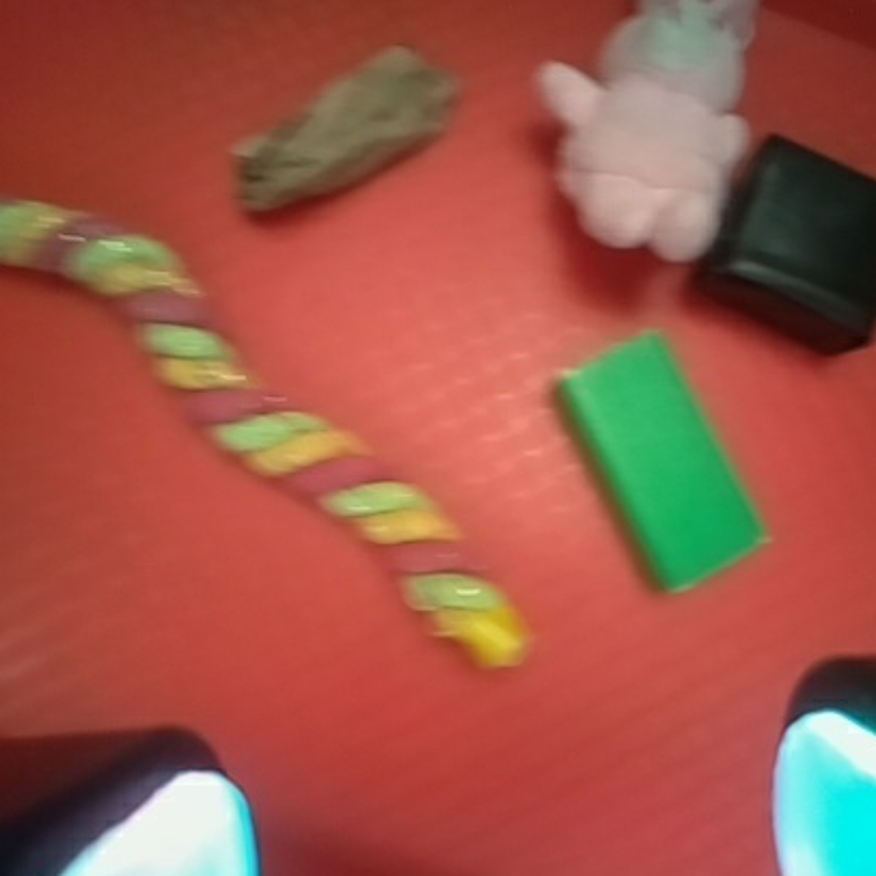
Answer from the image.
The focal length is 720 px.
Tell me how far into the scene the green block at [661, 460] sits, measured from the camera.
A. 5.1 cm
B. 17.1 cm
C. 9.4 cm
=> B. 17.1 cm
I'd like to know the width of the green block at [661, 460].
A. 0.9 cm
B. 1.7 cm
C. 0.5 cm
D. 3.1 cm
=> D. 3.1 cm
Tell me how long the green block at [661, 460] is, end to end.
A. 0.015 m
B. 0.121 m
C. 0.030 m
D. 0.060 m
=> D. 0.060 m
